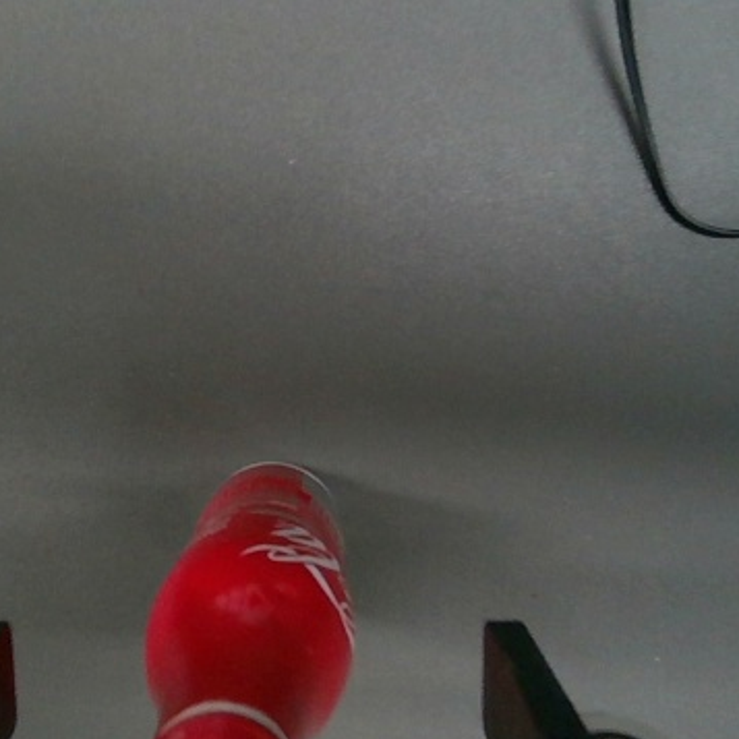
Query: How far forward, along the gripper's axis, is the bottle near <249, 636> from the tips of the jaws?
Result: Around 0.3 inches forward.
